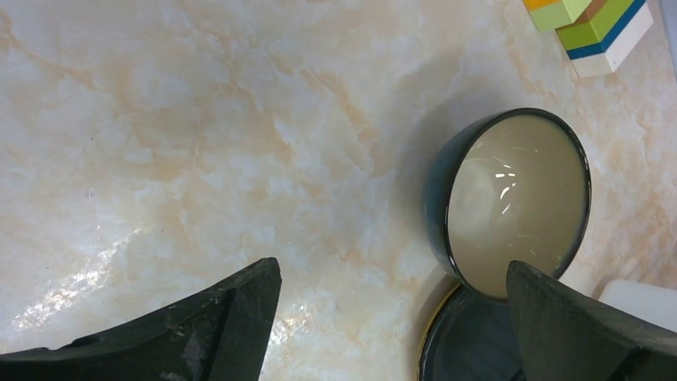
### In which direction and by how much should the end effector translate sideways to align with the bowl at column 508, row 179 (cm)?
right by 8.7 cm

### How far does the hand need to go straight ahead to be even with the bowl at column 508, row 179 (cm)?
approximately 13.1 cm

